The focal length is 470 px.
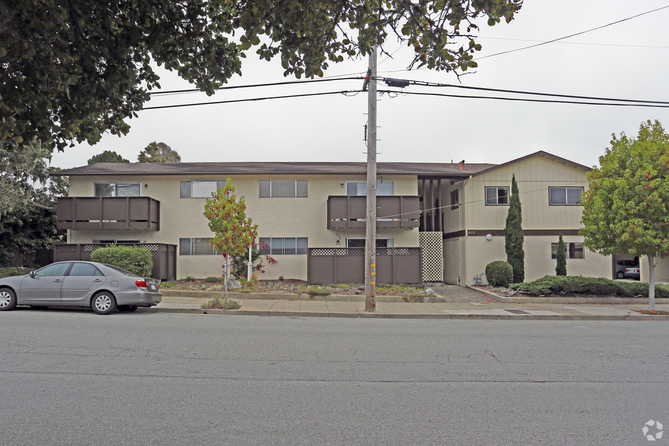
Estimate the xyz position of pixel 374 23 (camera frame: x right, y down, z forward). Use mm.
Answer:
(412, -2042, 4789)

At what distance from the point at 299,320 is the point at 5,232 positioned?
64.4 ft

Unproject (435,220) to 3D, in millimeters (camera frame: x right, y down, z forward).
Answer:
(5550, -119, 25750)

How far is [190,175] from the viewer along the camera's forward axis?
2150 centimetres

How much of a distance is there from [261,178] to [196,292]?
718cm

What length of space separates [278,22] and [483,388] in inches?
198

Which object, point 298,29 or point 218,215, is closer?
point 298,29

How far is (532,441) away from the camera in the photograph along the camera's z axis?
4.32 metres

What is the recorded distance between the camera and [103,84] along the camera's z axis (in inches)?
196

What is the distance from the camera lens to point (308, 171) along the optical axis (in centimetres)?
2122

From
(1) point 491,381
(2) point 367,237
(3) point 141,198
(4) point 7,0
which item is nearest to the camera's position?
(4) point 7,0

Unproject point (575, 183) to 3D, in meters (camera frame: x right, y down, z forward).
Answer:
(11.51, -1.88, 22.31)

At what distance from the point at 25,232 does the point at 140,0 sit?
2532 centimetres

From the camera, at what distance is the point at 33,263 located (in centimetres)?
2692

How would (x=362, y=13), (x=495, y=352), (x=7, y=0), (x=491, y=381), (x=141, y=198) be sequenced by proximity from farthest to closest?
1. (x=141, y=198)
2. (x=495, y=352)
3. (x=491, y=381)
4. (x=362, y=13)
5. (x=7, y=0)

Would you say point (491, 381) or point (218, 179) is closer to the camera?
point (491, 381)

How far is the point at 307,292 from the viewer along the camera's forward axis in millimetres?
17359

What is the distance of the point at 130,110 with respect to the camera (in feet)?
18.3

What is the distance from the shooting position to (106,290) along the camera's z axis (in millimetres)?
12344

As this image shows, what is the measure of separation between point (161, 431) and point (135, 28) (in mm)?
4006

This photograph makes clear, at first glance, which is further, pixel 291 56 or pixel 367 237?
pixel 367 237

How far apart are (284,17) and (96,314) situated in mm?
10565

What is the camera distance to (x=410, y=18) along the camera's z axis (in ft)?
15.8
